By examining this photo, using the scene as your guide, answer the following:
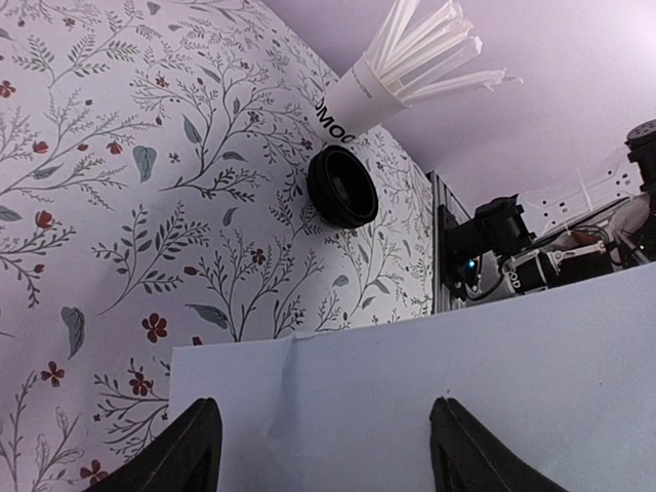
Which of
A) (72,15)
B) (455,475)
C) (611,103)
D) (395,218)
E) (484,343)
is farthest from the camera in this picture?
(611,103)

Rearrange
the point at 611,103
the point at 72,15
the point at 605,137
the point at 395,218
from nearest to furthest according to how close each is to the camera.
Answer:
the point at 72,15 < the point at 395,218 < the point at 611,103 < the point at 605,137

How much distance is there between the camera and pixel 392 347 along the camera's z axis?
0.371ft

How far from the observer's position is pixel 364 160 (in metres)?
0.492

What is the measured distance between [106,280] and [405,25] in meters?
0.379

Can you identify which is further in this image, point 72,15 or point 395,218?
point 395,218

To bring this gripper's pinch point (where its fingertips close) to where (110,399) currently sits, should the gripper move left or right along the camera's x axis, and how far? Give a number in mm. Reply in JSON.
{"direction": "left", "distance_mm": 114}

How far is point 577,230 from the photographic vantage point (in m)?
0.697

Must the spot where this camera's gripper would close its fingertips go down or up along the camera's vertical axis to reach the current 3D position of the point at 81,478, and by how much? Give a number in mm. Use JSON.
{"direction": "down", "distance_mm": 65}

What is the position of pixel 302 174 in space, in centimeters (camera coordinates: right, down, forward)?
(-2.3, -7.0, 36.5)

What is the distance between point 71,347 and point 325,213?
10.08 inches

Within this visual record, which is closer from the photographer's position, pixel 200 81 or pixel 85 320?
pixel 85 320

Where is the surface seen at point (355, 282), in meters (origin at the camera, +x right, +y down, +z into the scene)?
(0.030, 0.041, 0.347)

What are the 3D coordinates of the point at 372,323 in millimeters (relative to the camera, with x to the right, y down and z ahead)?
(47, 81, 338)

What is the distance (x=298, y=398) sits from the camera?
121 millimetres

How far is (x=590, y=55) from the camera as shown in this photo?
1.556ft

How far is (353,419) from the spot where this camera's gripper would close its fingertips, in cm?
1.7

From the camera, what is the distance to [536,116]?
0.596 meters

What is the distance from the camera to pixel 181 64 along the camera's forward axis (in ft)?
0.980

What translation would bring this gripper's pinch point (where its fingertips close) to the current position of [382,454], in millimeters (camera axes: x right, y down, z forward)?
(18, 14, 0)

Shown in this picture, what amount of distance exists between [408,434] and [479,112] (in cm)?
67.8

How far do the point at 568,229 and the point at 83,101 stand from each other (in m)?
0.925

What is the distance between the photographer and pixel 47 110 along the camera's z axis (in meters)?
0.179

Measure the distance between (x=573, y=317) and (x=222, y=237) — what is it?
0.227 metres

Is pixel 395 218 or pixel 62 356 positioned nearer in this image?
pixel 62 356

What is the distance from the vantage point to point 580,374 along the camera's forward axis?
7.6 centimetres
